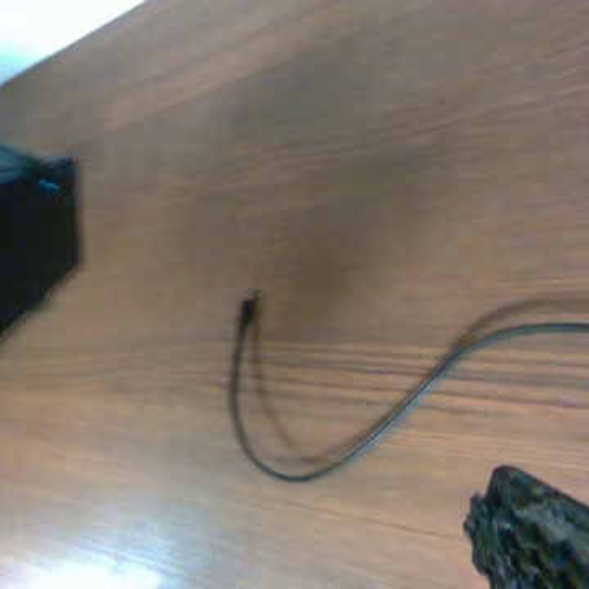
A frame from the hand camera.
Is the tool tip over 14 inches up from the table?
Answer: Nope.
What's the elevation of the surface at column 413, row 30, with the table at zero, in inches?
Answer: 0.0
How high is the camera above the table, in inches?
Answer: 12.6
